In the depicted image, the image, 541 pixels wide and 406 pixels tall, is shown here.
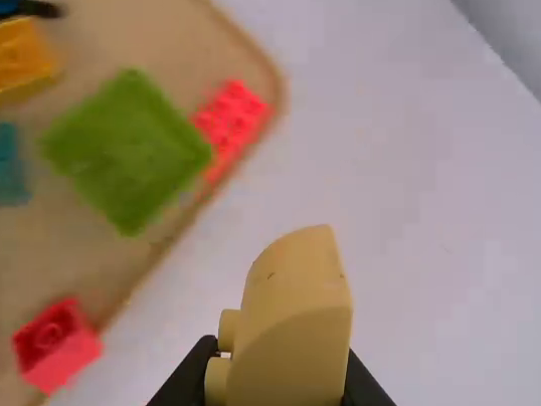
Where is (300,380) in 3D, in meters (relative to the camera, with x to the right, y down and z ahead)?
(0.005, 0.032, 0.069)

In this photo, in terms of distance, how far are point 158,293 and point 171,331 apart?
0.023m

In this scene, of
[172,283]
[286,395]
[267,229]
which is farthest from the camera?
[267,229]

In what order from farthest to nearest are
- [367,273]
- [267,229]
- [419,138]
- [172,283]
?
[419,138] > [367,273] > [267,229] > [172,283]

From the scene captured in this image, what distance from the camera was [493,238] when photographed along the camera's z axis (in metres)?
0.323

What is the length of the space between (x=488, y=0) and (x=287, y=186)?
258mm

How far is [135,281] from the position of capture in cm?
22.4

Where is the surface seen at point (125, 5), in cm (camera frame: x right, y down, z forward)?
(-8.8, -11.9, 23.8)

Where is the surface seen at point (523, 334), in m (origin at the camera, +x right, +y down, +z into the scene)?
(0.211, 0.109, 0.323)

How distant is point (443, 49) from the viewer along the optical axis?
327 millimetres

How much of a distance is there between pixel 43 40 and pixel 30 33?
0.068 feet

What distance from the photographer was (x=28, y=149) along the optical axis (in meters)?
0.214

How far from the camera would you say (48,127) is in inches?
8.58

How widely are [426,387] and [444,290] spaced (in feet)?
0.239

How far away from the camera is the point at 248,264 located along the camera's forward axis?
0.823 ft

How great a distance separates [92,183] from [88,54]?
0.089 metres

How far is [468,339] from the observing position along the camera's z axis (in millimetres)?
303

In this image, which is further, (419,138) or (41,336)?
(419,138)

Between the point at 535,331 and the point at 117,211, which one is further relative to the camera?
the point at 535,331

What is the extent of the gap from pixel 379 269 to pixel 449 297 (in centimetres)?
6.8

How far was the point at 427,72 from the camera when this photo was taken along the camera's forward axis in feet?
1.044

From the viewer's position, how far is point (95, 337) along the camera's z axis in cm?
20.3
